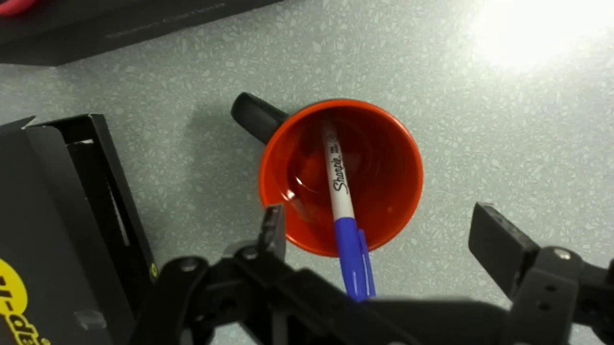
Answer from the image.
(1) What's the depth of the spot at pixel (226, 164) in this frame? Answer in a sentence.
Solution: The range from the camera to the spot at pixel (226, 164) is 27.6 centimetres.
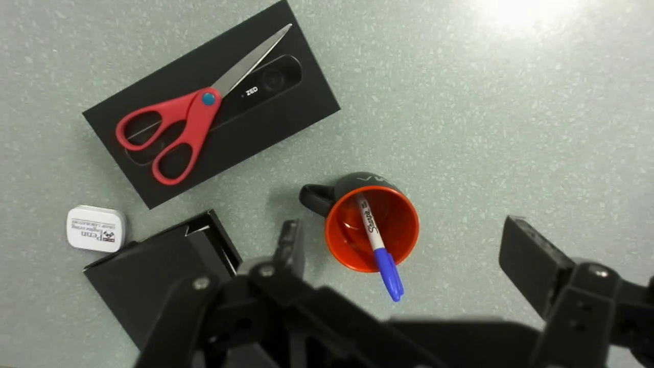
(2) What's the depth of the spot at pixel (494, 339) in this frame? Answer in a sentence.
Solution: The range from the camera to the spot at pixel (494, 339) is 8.9 centimetres.
